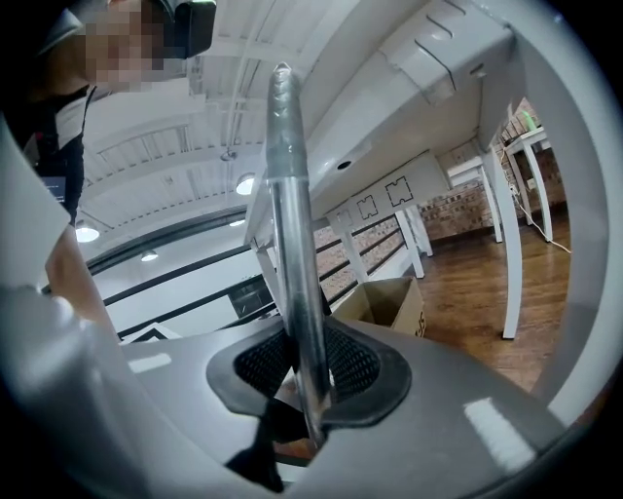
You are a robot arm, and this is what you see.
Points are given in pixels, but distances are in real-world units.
The distance from point (398, 250) to point (357, 221) is 1.17 m.
The range from the camera to point (432, 159) is 0.26 m.
The segment joining point (318, 145) and point (432, 159) has a length of 0.33 m.
The camera depth at point (357, 221) is 0.53 m.
Along the camera's viewing axis, point (429, 214) is 1.38 m out.
In this photo, of point (259, 255) and point (398, 250), the one closer to the camera is point (259, 255).
From the viewpoint of this photo, point (318, 145) is 0.12 m away.
